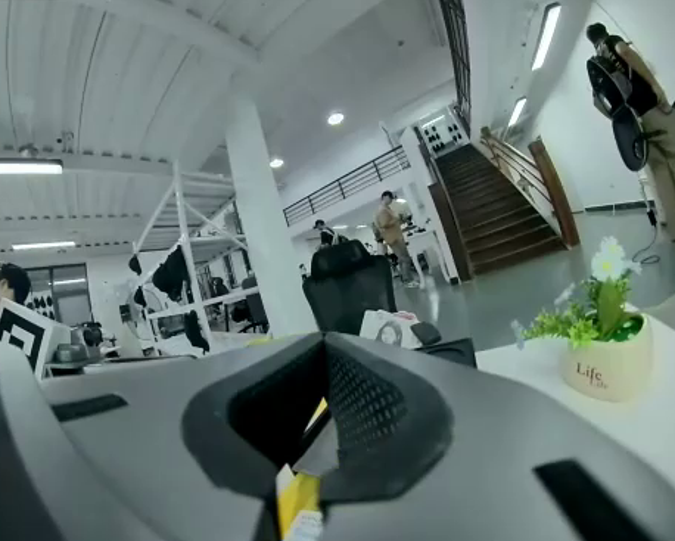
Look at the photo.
### Is it the spot at pixel (187, 330) or the spot at pixel (236, 258) that's closer to the camera?
spot at pixel (187, 330)

### Is it the spot at pixel (503, 134) or the spot at pixel (339, 286) that's closer to the camera?
spot at pixel (339, 286)

### Is it the spot at pixel (529, 239) or the spot at pixel (336, 310) that's closer to the camera?
spot at pixel (336, 310)

### What depth would a depth sensor at the camera report for the spot at pixel (322, 298) in m?
1.3

### Say how far the spot at pixel (187, 330) is from the spot at pixel (236, 258). (Unit: m)
6.4

